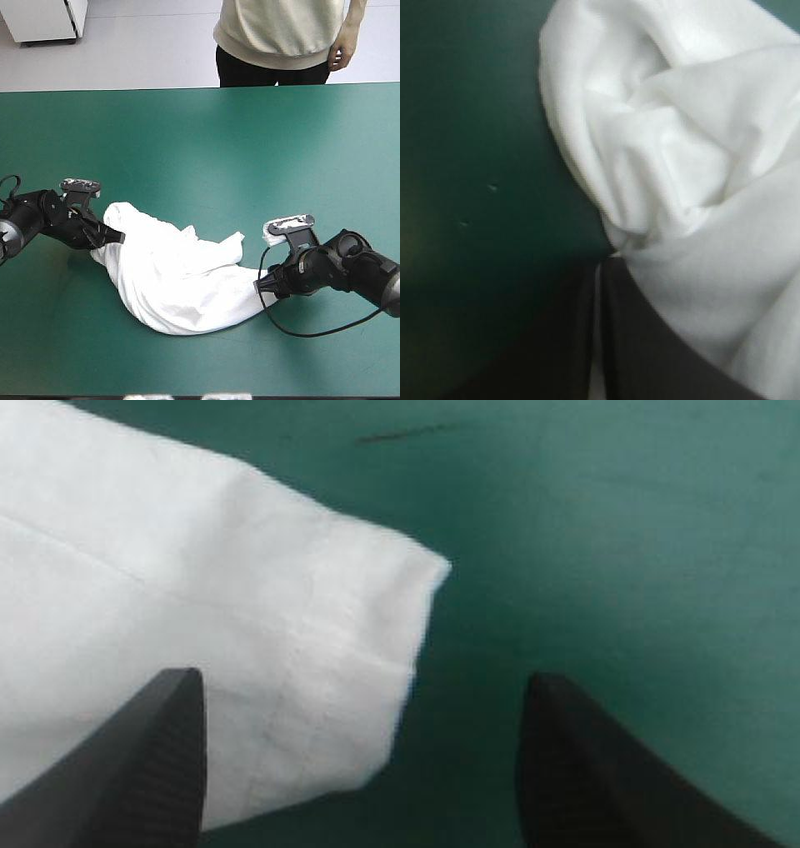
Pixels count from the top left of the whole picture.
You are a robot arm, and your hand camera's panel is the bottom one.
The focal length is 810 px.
**Question:** how far forward along the tool axis is the sleeve hem at column 356, row 637 relative to the finger tips
Answer in mm. No need to be exact.
**Answer:** around 16 mm

**Question:** How big is the sideways gap from the hand to the sleeve hem at column 356, row 637, and which way in mm? No need to be exact.
**Answer:** left by 1 mm

